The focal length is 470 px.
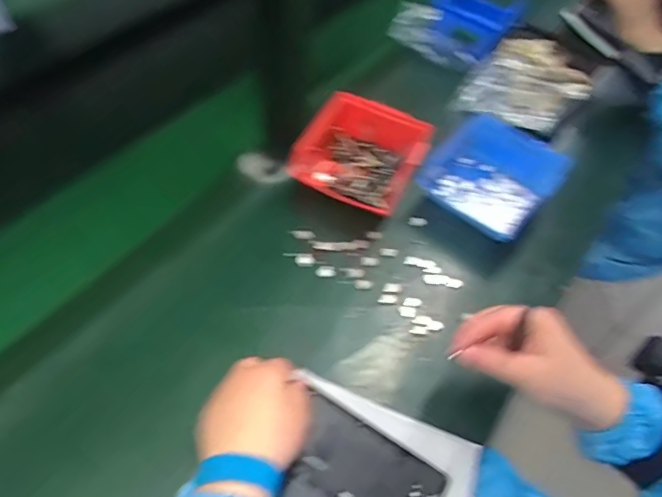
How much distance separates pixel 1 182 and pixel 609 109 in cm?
94.3

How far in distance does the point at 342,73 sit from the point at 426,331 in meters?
0.54

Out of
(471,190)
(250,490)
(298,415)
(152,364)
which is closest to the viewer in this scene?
(250,490)

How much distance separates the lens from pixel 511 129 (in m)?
0.56

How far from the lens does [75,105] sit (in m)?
0.79

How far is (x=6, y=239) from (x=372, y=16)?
709 millimetres

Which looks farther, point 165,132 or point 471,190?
point 165,132

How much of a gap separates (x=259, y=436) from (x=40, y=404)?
23.8 cm

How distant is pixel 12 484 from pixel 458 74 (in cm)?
69.9

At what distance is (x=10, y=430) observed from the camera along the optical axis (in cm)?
41.6

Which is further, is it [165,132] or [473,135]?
[165,132]

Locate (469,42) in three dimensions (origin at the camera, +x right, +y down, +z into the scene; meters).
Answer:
(0.198, -0.295, 0.682)

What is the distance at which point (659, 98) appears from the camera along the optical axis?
1.985 ft

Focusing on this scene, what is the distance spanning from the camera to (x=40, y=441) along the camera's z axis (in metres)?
0.42

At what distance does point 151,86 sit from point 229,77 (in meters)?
0.14

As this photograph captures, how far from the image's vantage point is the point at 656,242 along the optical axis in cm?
77.2

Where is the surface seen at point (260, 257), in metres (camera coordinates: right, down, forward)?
(-0.074, 0.009, 0.499)

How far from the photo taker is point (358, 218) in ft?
1.75

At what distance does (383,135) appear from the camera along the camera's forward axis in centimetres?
57.6

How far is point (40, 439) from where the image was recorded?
1.392ft

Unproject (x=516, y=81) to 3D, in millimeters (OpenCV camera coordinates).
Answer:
(259, -233, 667)

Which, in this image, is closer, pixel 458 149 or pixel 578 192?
pixel 458 149

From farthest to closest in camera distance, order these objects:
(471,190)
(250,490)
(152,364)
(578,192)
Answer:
(578,192) > (471,190) > (152,364) > (250,490)
